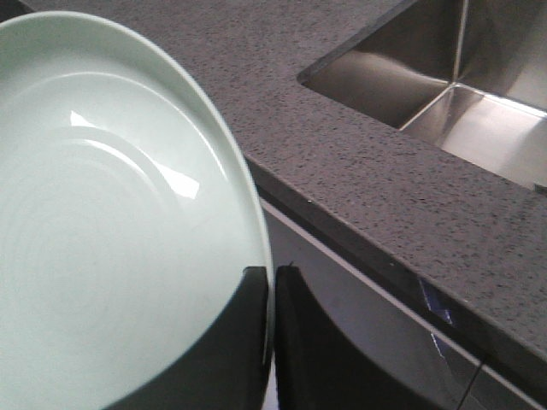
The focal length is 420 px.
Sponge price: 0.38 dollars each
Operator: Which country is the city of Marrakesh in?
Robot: Marrakesh is in Morocco.
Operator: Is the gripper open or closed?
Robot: Closed on an object
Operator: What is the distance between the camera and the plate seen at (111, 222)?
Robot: About 16.3 centimeters.
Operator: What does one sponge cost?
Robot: 0.38 dollars
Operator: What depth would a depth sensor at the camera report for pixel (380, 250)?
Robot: Its depth is about 31.1 centimeters.
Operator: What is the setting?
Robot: It is a kitchen with a speckled stone counter and a metal sink.
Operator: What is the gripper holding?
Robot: It is holding a white plate by its edge.
